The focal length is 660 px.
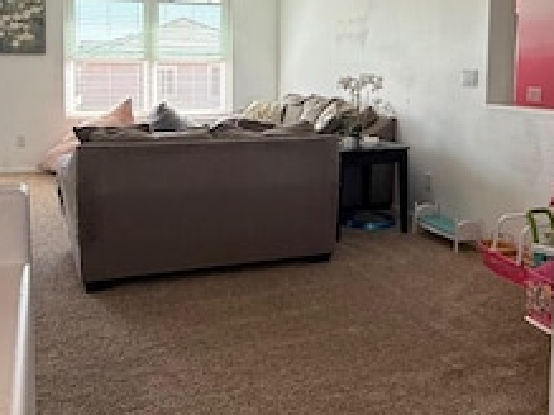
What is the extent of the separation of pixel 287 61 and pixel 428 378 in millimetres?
5554

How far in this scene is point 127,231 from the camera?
3742 millimetres

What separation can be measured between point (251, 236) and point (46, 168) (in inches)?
158

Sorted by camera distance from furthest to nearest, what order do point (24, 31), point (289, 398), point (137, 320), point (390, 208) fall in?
1. point (24, 31)
2. point (390, 208)
3. point (137, 320)
4. point (289, 398)

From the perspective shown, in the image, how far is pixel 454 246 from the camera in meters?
4.41

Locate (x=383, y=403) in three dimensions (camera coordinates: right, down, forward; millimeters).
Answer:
(405, 702, 2524)

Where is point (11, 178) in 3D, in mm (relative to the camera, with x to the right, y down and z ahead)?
(-2651, -348, 7088)

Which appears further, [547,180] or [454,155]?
[454,155]

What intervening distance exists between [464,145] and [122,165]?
231 centimetres

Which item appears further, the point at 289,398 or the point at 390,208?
the point at 390,208

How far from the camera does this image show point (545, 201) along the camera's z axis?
3.82 metres

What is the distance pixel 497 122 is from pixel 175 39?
4.50 m

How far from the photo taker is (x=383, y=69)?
18.1 feet

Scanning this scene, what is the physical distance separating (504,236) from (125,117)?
4393 mm

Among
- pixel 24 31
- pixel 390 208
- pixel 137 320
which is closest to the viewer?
pixel 137 320

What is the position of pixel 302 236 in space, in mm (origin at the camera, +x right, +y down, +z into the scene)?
(174, 156, 4082)

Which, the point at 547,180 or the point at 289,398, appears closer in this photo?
the point at 289,398

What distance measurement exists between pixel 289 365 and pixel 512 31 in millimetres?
2751

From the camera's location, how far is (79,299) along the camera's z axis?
12.1 feet

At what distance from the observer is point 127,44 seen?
24.3 feet

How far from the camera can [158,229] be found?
3.80m

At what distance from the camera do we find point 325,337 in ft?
10.1

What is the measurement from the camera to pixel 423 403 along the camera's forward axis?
2505 mm
